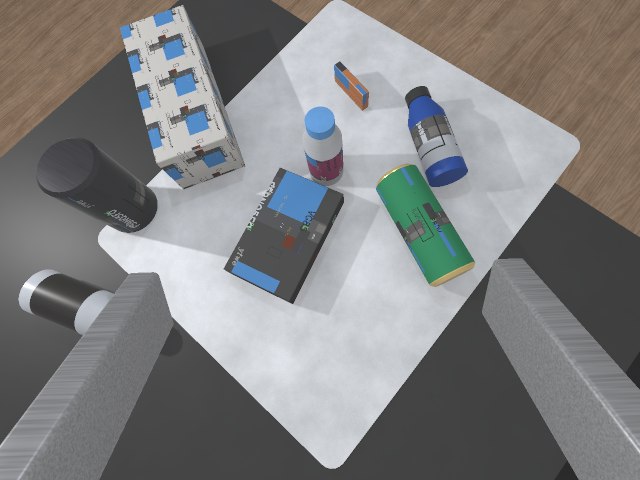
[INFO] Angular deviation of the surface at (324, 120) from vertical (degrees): 90
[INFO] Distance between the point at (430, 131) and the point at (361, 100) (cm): 10.3
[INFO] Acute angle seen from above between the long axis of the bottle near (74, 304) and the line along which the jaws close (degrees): 22
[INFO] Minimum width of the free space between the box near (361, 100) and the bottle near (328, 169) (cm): 7.6
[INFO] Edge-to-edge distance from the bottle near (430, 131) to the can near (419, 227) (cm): 0.7
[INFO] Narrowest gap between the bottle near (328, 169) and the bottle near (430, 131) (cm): 8.9
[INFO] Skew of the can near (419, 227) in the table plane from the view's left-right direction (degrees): 65
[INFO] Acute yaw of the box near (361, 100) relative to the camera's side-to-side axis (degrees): 54
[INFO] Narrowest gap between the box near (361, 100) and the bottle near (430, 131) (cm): 4.5
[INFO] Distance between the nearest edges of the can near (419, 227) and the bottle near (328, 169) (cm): 4.7
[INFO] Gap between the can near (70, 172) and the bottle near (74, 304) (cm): 7.0
